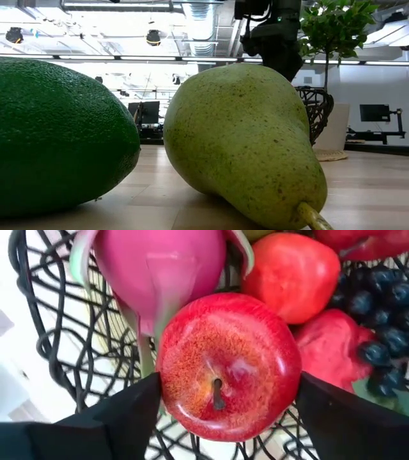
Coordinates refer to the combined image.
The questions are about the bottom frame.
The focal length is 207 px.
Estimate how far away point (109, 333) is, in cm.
16.5
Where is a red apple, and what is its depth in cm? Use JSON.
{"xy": [226, 365], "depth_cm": 9.3}
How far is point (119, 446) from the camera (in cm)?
6.5
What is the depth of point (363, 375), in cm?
15.2
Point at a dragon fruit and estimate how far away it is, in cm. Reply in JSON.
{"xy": [156, 268], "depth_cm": 11.1}
